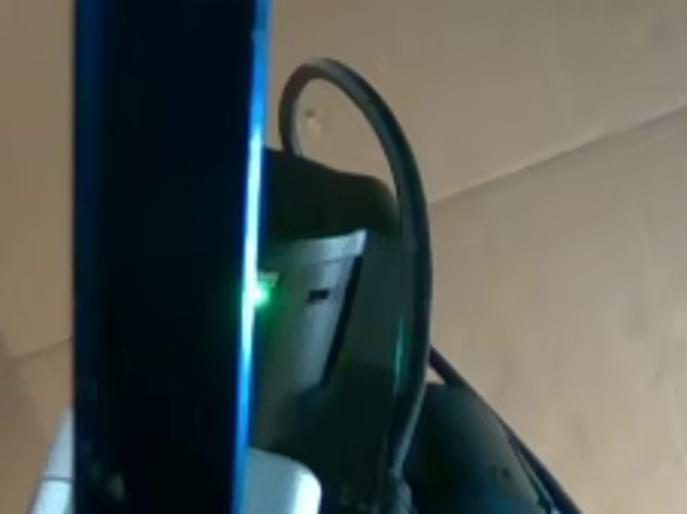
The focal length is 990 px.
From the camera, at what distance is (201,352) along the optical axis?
0.057 metres

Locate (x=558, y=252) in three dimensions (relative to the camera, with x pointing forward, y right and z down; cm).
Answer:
(95.2, 18.9, -0.4)

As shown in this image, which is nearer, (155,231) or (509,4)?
(155,231)

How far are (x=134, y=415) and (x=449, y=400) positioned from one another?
0.807 ft

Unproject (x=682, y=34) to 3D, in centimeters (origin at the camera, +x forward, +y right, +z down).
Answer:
(90.8, 28.2, -19.0)

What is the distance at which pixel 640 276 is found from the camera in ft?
3.151

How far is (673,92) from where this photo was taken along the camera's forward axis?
920mm

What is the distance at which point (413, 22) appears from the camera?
893mm

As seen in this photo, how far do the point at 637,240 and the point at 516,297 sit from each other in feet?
0.382

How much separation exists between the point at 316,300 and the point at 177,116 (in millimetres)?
176

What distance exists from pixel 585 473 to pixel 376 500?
80.1 cm

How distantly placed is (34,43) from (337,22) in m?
0.282

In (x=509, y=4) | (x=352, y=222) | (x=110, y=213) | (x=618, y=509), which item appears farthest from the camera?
(x=618, y=509)

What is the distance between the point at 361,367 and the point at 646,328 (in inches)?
30.60

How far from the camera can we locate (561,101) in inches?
36.12

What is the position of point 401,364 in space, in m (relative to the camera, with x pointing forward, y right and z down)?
(0.246, 0.013, 0.026)

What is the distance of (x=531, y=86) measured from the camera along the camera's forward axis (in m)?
0.913

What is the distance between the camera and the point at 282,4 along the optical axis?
0.881 meters

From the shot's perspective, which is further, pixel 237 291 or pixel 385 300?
pixel 385 300

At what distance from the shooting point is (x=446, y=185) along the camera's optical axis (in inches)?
36.49

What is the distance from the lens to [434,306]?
0.954m

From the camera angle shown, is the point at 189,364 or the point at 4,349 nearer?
the point at 189,364

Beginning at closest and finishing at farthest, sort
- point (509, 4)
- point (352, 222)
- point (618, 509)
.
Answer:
point (352, 222) → point (509, 4) → point (618, 509)
